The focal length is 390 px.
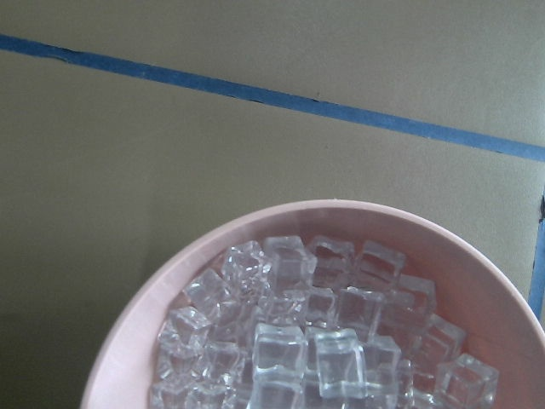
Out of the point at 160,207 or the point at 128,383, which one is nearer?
the point at 128,383

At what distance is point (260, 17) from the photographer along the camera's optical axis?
271mm

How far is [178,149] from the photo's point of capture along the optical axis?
0.860 ft

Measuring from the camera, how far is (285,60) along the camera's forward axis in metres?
0.270

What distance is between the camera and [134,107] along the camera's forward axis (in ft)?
0.860

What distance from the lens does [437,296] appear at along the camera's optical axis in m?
0.212

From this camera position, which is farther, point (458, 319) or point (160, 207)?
point (160, 207)

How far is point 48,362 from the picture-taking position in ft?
0.817

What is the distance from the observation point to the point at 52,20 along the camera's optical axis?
26.3cm

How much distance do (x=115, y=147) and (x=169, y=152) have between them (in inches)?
1.38

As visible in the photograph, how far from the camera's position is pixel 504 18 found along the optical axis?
281 millimetres

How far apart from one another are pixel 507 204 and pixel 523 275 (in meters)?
0.050

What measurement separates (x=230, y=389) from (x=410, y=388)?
9.5cm

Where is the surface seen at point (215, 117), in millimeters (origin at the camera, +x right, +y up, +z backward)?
(-39, 58, -265)

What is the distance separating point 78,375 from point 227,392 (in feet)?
0.366

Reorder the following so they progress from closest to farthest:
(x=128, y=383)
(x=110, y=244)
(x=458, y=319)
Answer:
(x=128, y=383) → (x=458, y=319) → (x=110, y=244)

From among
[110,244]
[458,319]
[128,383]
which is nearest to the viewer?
[128,383]

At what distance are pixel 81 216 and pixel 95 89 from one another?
0.279ft

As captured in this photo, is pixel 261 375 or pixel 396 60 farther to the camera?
pixel 396 60

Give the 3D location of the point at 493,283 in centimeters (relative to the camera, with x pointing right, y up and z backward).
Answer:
(9.5, -3.5, -17.1)

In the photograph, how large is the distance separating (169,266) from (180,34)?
0.178 metres

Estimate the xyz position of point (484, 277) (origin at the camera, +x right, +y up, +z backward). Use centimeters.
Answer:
(9.2, -3.2, -17.3)

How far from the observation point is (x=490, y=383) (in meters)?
0.199
